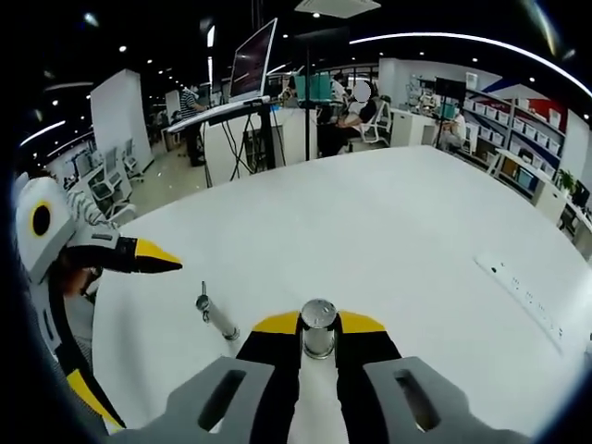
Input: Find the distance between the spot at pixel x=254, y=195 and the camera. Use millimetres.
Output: 361 millimetres or so.
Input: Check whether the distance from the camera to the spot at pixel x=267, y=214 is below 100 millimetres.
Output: No
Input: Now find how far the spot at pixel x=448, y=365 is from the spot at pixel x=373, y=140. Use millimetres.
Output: approx 2448 millimetres
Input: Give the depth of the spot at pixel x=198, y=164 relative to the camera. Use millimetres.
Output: That's 2856 millimetres.
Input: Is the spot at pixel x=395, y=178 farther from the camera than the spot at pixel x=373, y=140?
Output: No
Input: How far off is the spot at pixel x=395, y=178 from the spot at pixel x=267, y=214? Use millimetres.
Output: They're about 300 millimetres apart.
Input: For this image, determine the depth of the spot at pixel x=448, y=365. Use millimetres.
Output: Its depth is about 112 millimetres.
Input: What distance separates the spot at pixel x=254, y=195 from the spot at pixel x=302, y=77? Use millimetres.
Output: I'd say 1571 millimetres.
